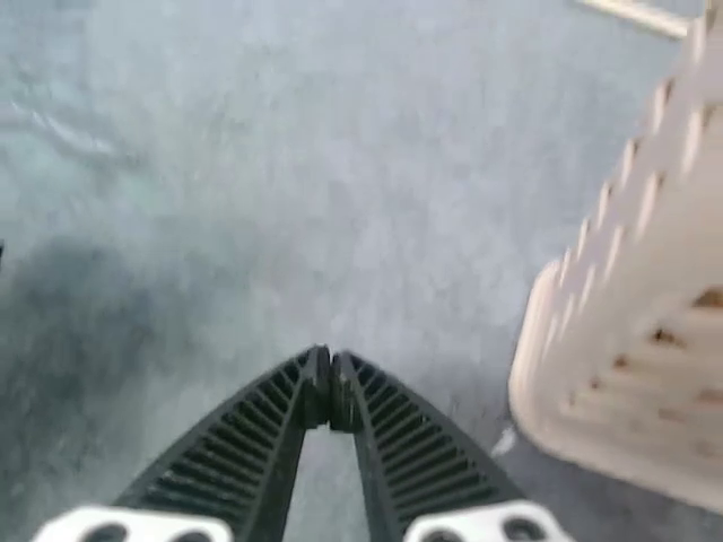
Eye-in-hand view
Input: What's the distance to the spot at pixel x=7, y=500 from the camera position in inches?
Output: approximately 6.2 inches
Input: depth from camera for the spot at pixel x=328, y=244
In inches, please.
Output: approximately 7.7 inches
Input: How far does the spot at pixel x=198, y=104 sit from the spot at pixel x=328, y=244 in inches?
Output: approximately 3.9 inches
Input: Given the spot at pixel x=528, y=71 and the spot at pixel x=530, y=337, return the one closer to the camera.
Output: the spot at pixel x=530, y=337
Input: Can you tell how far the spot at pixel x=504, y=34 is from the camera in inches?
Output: approximately 9.7 inches
